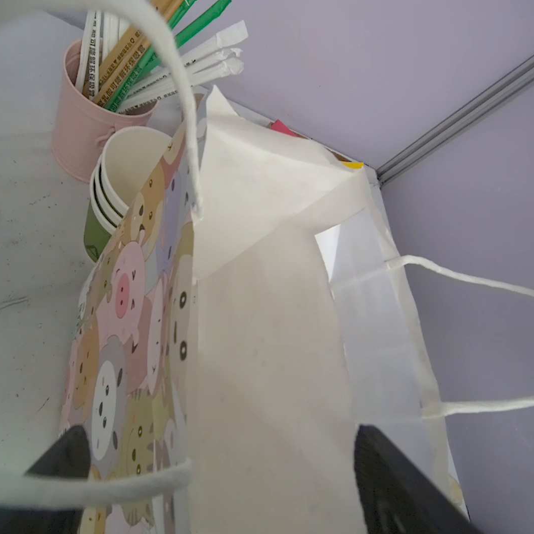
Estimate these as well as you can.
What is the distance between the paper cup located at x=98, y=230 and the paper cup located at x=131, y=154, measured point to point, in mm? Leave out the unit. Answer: 71
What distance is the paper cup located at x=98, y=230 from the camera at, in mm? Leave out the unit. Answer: 311
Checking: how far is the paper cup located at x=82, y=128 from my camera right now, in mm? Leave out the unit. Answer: 342
